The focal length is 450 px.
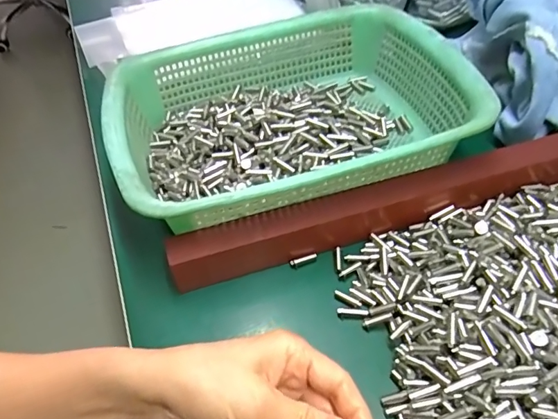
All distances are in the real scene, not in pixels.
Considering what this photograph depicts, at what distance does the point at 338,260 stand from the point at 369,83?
231 millimetres

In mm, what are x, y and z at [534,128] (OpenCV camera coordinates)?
(218, -69, 396)

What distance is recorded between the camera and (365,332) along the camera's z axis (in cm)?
31.7

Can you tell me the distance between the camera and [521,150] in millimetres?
380

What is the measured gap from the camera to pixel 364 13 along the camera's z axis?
1.513 feet

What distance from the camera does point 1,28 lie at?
7.252 feet

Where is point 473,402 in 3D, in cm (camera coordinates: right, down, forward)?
(10.6, 10.6, 25.0)

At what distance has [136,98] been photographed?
1.401ft

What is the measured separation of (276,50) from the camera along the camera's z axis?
471mm

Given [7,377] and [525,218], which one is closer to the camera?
[7,377]

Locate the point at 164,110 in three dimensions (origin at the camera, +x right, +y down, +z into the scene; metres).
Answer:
(-0.118, -0.102, 0.467)

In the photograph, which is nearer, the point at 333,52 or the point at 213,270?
the point at 213,270

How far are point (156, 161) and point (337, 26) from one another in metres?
0.232

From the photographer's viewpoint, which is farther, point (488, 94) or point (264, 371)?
point (488, 94)

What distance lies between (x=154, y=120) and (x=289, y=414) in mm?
325

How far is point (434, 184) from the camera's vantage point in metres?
0.360

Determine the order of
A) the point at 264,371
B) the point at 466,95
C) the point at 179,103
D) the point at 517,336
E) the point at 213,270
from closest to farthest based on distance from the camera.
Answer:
the point at 264,371
the point at 517,336
the point at 213,270
the point at 466,95
the point at 179,103

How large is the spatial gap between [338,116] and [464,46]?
0.170m

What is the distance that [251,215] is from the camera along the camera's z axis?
343mm

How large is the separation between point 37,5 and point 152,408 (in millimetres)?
2602

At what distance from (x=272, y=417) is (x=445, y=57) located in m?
0.324

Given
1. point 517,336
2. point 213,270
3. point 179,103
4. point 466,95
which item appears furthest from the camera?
point 179,103

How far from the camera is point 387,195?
0.352 meters
